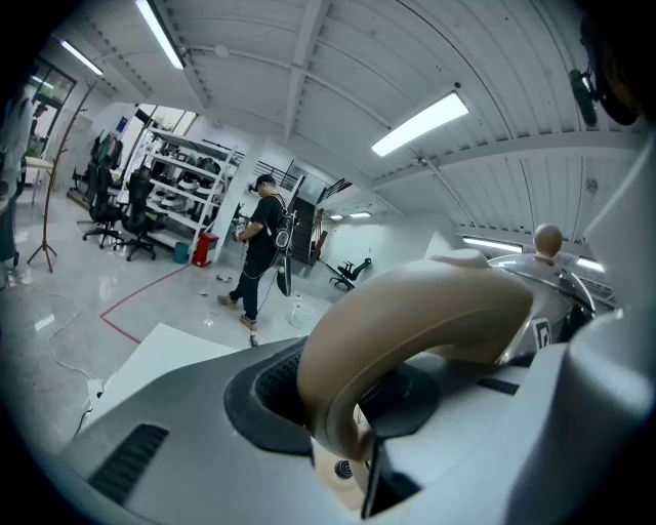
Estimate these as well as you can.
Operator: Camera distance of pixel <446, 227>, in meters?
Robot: I'd estimate 2.959 meters.
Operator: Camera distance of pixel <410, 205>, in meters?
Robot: I'd estimate 3.362 meters.
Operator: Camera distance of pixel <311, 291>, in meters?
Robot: I'd estimate 3.420 meters.
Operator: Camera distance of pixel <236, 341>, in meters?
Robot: I'd estimate 1.269 meters.
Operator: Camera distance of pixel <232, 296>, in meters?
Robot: I'd estimate 1.648 meters.
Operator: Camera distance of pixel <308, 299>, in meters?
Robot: I'd estimate 2.955 meters.
